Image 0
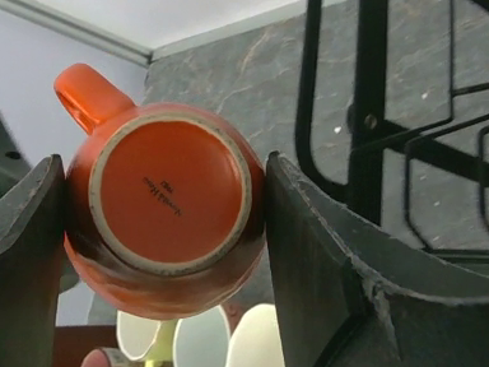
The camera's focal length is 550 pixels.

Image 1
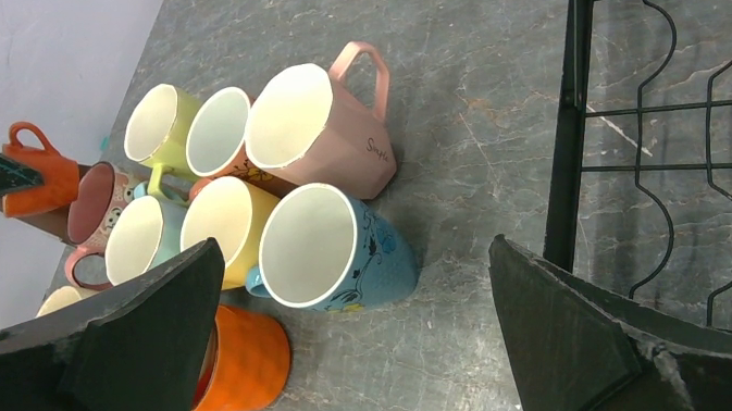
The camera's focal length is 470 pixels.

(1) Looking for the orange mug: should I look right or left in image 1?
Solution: left
